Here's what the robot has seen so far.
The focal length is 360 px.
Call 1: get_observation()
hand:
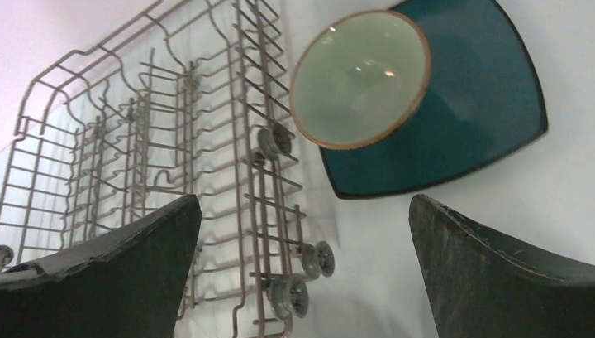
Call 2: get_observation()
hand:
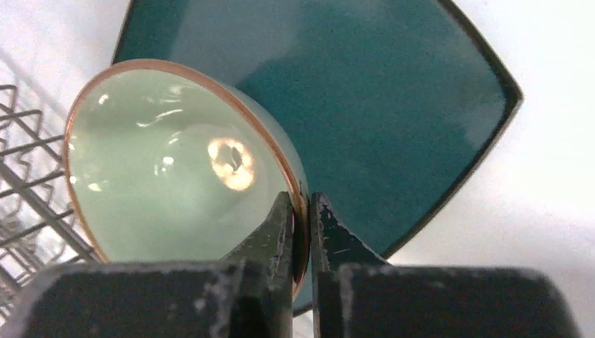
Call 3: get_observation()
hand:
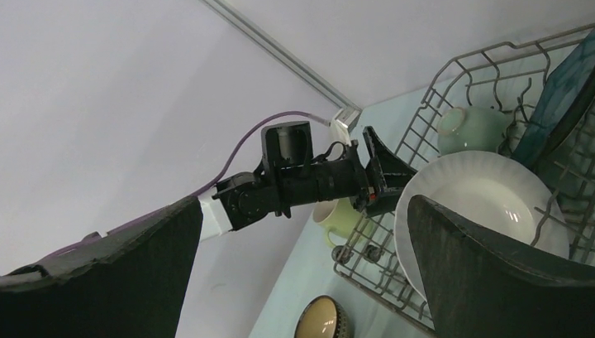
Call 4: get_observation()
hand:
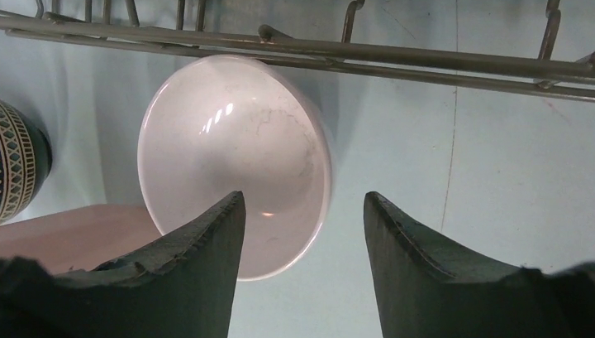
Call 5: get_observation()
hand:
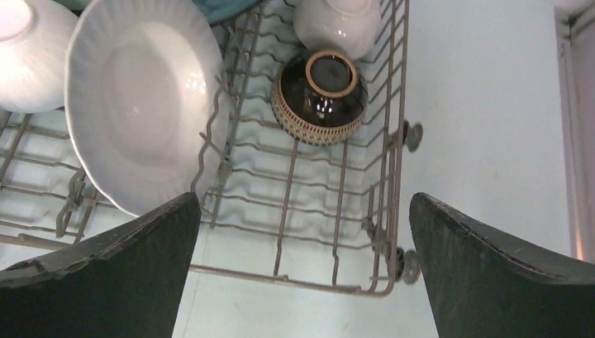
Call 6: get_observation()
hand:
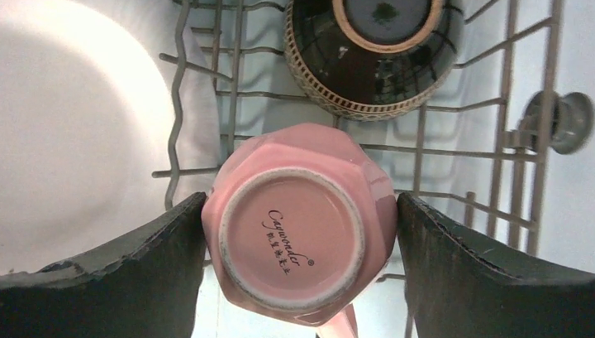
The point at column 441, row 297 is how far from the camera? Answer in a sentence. The distance from the camera to the point at column 441, row 297 is 9.6 cm.
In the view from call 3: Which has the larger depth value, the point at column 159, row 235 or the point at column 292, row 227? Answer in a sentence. Of the point at column 159, row 235 and the point at column 292, row 227, the more distant from the viewpoint is the point at column 292, row 227.
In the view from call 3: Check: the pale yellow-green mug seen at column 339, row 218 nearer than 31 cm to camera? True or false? False.
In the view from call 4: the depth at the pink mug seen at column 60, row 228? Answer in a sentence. The estimated depth of the pink mug seen at column 60, row 228 from the camera is 19.8 cm.
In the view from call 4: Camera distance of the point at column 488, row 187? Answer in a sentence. The point at column 488, row 187 has a depth from the camera of 17.5 cm.
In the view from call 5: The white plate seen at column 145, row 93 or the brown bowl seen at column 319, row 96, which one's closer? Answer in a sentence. In the comparison between the brown bowl seen at column 319, row 96 and the white plate seen at column 145, row 93, the closer to the camera is the white plate.
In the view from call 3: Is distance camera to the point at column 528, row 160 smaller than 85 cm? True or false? True.
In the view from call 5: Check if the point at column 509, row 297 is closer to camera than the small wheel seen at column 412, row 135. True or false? True.
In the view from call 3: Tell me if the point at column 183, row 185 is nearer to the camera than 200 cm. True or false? True.
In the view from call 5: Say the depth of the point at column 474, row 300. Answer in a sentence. From where the picture was taken, the point at column 474, row 300 is about 9.3 cm away.
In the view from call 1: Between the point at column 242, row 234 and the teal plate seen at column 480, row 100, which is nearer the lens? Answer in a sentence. Between the teal plate seen at column 480, row 100 and the point at column 242, row 234, the one that comes first in depth is the teal plate seen at column 480, row 100.
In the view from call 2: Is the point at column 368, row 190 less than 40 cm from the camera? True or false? True.
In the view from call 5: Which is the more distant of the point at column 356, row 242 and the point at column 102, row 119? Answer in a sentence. Between the point at column 356, row 242 and the point at column 102, row 119, the one lying at greater depth is the point at column 356, row 242.
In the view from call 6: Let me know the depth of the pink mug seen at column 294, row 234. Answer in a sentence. The estimated depth of the pink mug seen at column 294, row 234 from the camera is 11.4 cm.
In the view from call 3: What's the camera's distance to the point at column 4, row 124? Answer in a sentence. Measured from the camera, the point at column 4, row 124 is 72.8 cm away.
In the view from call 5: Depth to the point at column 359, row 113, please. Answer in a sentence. The point at column 359, row 113 has a depth from the camera of 37.7 cm.
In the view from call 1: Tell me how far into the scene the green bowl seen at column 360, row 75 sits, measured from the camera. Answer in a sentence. The depth of the green bowl seen at column 360, row 75 is 31.5 cm.
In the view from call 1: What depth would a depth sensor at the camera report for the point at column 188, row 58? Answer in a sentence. Seen from the camera, the point at column 188, row 58 lies at a depth of 52.9 cm.
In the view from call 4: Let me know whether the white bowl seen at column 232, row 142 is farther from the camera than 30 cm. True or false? False.
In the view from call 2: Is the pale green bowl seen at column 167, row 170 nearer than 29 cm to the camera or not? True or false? True.
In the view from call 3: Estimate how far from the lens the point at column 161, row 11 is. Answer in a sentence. The camera is separated from the point at column 161, row 11 by 86.2 cm.
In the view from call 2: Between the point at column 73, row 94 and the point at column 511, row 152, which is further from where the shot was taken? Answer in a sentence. Of the point at column 511, row 152 and the point at column 73, row 94, the more distant from the viewpoint is the point at column 73, row 94.
